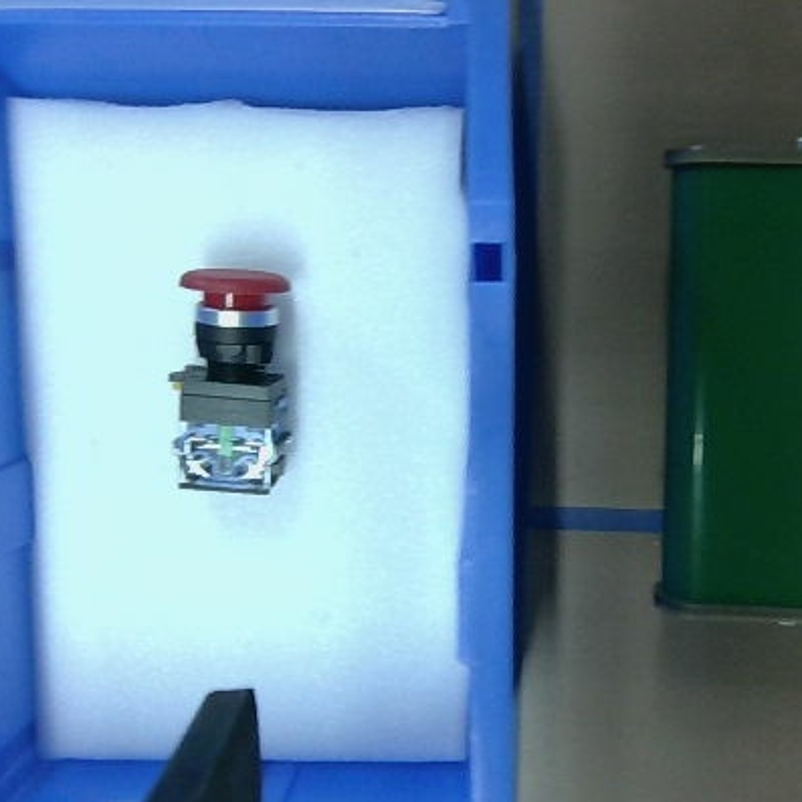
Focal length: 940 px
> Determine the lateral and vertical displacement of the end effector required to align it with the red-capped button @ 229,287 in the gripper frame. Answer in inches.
3.9 inches to the left, 2.7 inches up
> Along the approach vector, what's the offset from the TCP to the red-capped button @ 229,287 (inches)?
approximately 6.6 inches
